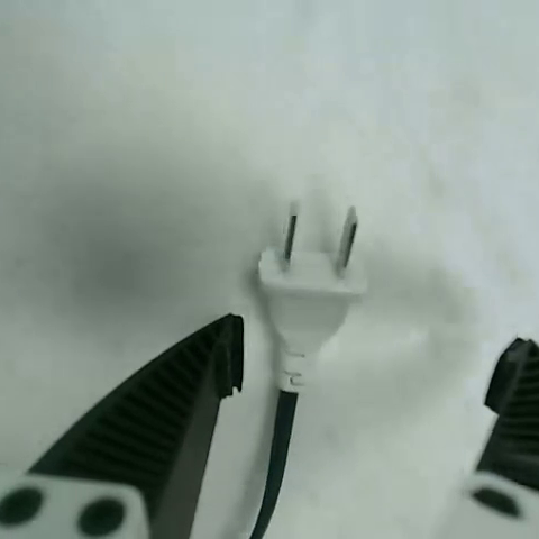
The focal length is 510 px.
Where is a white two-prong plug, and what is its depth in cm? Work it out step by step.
Location: (312, 289)
Endpoints: (267, 302), (366, 286)
Apparent size = √((366 - 267)² + (302 - 286)²) = 100 px
Physical size ≈ 2.6 cm
Distance = focal length × physical size / apparent size = 510 × 2.6 / 100 = 13.3 cm
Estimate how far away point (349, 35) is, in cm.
10.7
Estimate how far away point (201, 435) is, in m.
0.104
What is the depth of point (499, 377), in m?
0.105
